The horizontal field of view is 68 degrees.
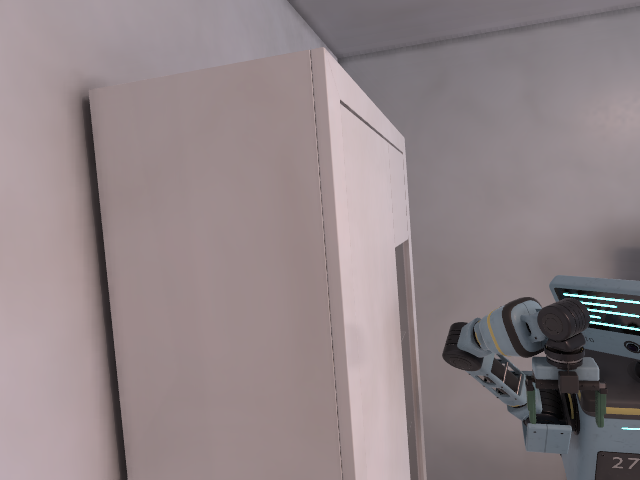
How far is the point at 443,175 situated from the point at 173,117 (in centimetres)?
183.5

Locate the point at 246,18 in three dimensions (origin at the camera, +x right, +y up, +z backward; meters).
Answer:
(-0.216, 0.651, -1.390)

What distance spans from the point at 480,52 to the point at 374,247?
174.5 centimetres

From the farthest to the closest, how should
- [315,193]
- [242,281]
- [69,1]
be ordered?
[69,1], [242,281], [315,193]

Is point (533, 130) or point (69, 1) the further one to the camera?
point (533, 130)

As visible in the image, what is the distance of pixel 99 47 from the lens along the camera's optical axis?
80.6 cm

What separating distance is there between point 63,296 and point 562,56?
2266mm

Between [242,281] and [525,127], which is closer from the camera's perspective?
[242,281]

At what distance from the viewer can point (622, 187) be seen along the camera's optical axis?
2.121 m

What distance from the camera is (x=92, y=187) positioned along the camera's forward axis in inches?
30.41

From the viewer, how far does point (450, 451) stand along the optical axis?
2430 millimetres

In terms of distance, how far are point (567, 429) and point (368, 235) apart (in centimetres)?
79.4

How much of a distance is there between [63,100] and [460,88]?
6.439 ft

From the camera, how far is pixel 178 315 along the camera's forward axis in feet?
2.397

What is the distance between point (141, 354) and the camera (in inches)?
29.76

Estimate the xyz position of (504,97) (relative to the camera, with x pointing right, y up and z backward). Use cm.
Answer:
(87.0, 67.2, -223.3)

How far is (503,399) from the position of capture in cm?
125.2

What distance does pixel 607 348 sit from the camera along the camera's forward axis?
1.190m

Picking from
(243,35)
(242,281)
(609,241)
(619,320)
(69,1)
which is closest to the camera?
(242,281)

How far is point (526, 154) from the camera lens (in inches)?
87.56

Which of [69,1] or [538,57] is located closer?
[69,1]

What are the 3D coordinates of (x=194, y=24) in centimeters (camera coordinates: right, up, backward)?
(-29.4, 50.4, -110.7)

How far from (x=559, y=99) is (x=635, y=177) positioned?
48.1 centimetres
